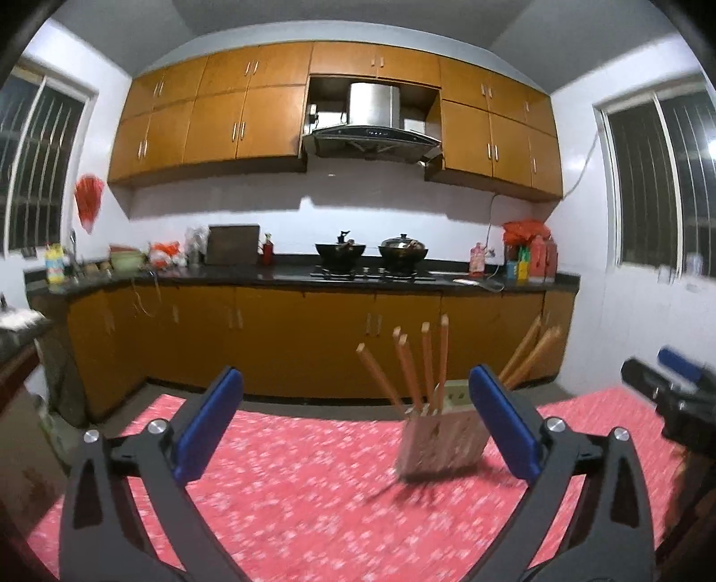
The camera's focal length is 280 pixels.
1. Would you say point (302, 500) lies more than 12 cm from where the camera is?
yes
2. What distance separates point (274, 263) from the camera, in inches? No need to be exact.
Point (274, 263) sits about 75 in away.
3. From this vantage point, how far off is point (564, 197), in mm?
It's about 1644 mm away.
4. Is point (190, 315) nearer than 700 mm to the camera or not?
no
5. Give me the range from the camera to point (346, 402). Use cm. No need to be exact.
157 cm or so.
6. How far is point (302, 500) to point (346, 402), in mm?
Around 1345 mm.
